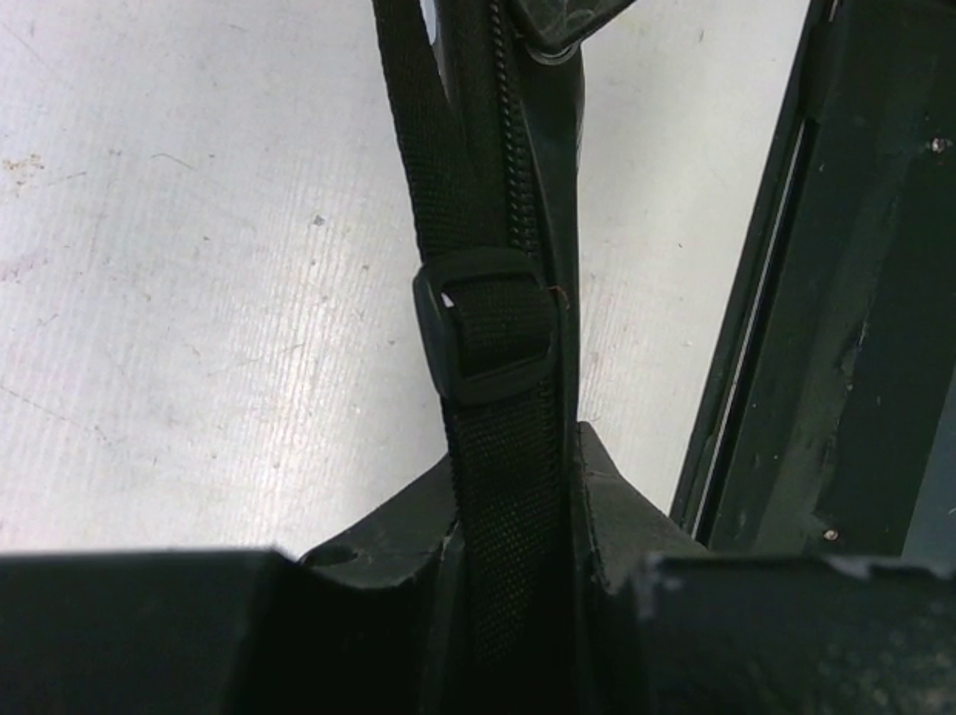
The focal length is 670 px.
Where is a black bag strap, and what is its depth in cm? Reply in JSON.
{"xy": [485, 300], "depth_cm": 8.2}
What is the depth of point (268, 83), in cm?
31.4
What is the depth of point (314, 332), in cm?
33.1
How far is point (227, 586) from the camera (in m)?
0.033
